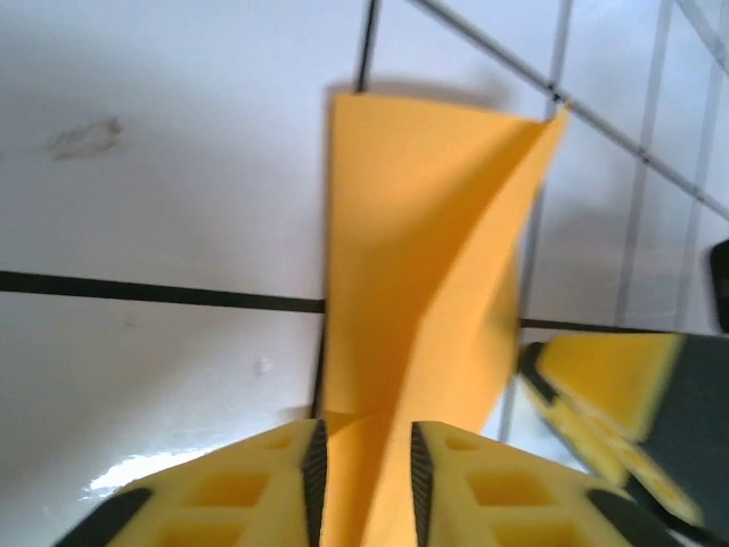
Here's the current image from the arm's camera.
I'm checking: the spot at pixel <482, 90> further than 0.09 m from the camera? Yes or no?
Yes.
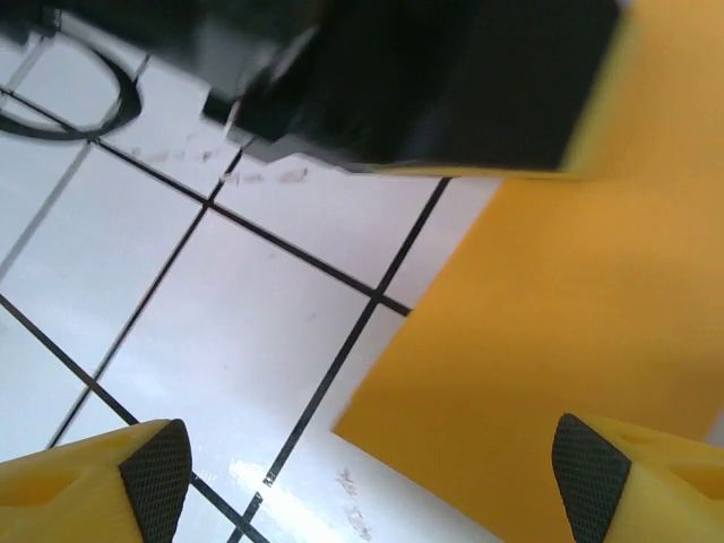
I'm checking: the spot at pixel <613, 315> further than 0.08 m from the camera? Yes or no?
Yes.
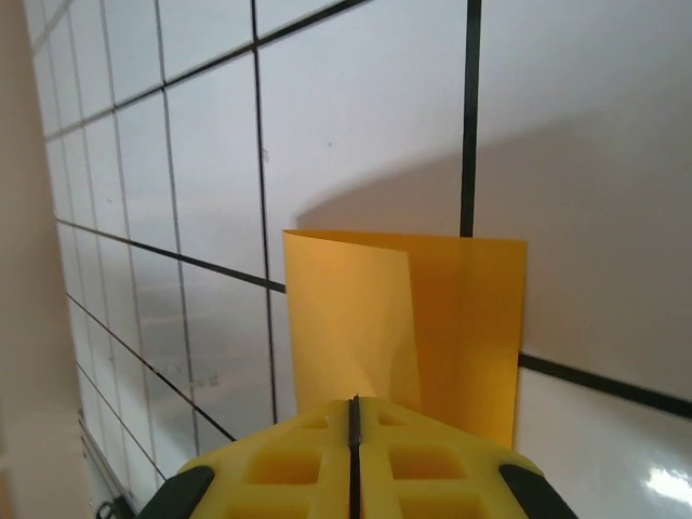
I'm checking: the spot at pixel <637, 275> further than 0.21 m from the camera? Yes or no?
No.
